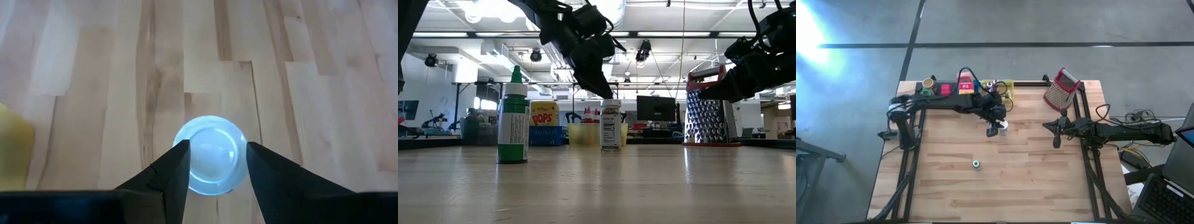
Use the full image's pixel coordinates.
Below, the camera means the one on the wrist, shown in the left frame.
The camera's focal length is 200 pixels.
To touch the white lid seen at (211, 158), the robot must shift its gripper 0.4cm to the left, 0.8cm down and 0.4cm forward.
